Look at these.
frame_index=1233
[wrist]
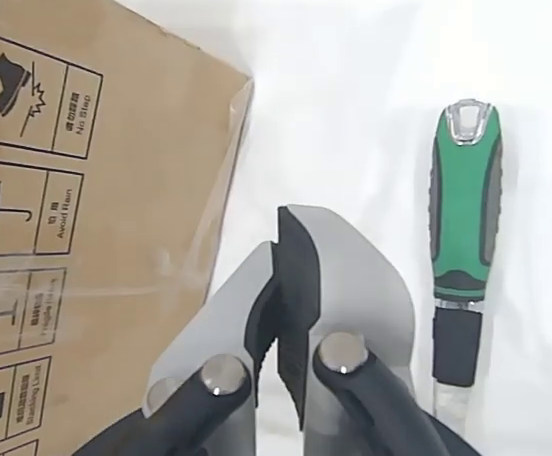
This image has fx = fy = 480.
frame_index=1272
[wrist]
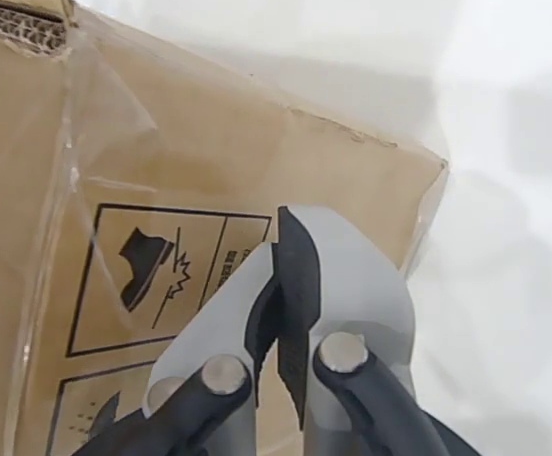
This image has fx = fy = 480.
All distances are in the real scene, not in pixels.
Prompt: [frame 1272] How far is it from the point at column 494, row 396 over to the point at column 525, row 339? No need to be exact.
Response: 1 in

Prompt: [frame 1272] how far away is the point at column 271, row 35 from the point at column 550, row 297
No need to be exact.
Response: About 7 in, straight-line.

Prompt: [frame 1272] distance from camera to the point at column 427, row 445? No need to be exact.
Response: It's 3 in away.

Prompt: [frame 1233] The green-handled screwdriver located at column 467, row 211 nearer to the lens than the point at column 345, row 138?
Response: yes

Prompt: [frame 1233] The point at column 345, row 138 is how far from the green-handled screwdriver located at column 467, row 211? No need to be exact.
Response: The distance is about 3 in.

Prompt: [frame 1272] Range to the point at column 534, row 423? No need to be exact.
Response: The depth is 7 in.

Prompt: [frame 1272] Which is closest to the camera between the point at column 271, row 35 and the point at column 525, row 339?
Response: Closer: the point at column 525, row 339

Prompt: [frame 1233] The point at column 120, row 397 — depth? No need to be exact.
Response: Around 10 in.

